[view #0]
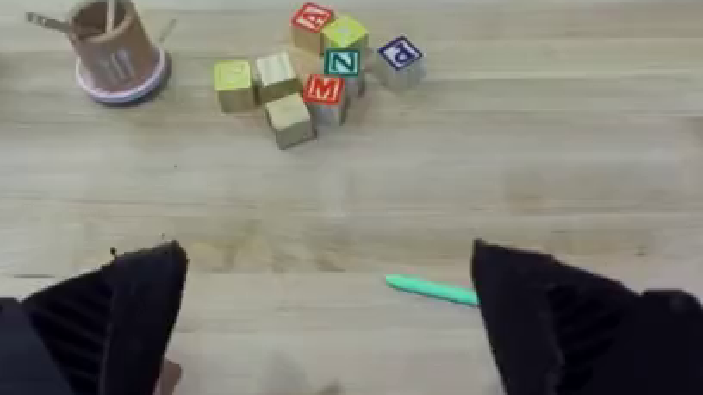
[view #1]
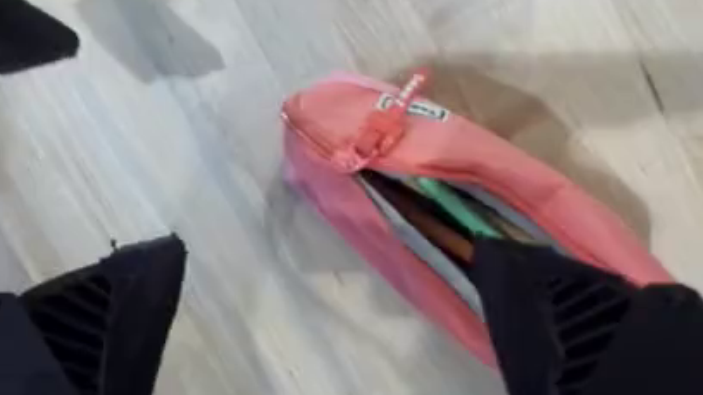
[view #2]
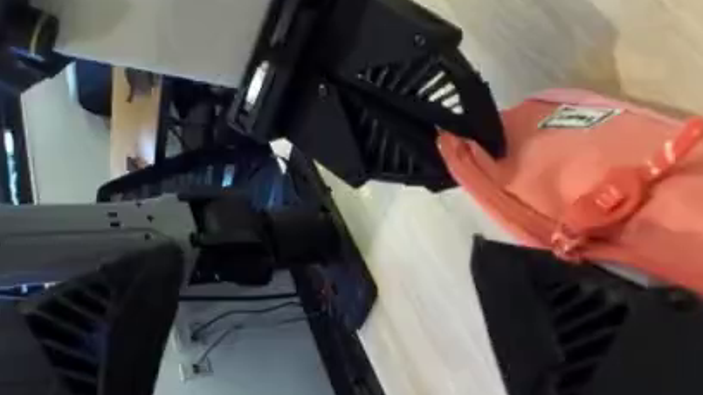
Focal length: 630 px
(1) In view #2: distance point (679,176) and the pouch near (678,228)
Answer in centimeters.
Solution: About 2.2 cm, straight-line.
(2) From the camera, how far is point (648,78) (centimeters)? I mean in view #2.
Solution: Close to 30.8 cm.
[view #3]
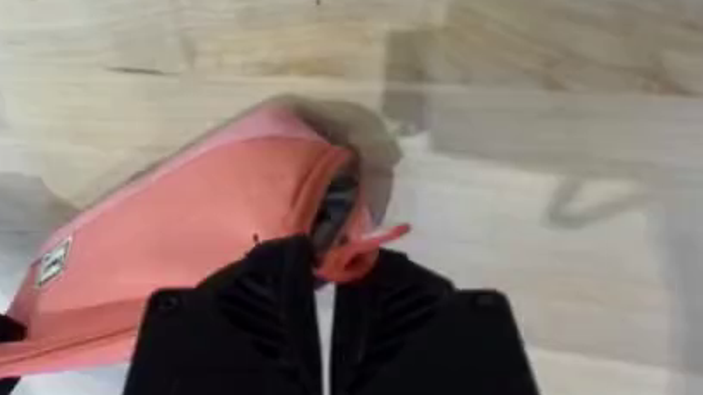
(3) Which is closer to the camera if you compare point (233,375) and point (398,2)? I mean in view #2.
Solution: Should be point (398,2).
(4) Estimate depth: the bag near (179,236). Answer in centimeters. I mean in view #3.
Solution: 25.4 cm, roughly.
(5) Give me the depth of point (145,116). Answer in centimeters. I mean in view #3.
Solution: It's 31.4 cm away.
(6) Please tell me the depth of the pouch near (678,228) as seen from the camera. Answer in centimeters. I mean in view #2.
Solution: Roughly 22.0 cm.
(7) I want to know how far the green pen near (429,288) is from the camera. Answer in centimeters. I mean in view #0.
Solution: 45.8 cm from the camera.
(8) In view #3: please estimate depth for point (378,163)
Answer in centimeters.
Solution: 28.8 cm or so.
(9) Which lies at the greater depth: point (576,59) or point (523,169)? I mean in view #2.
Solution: The more distant is point (576,59).
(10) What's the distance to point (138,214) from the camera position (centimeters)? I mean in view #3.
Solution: Point (138,214) sits about 28.5 cm away.
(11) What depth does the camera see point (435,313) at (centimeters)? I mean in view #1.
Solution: It's about 32.4 cm away.
